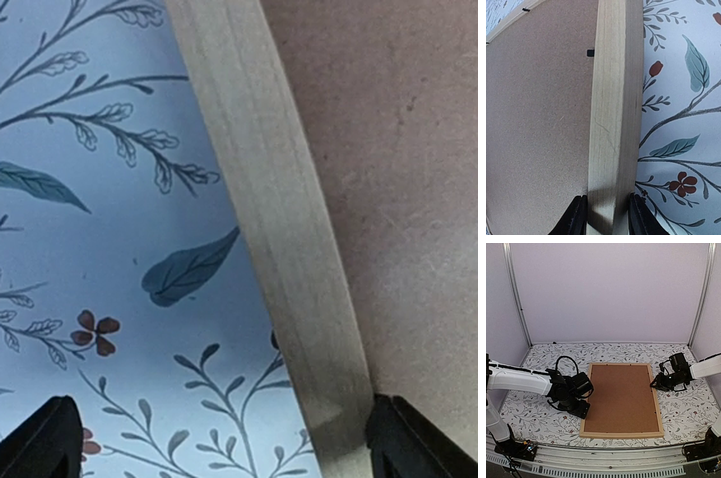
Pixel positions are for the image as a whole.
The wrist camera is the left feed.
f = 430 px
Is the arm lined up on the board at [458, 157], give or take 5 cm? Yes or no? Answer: No
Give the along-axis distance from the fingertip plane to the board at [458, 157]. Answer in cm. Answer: 2.7 cm
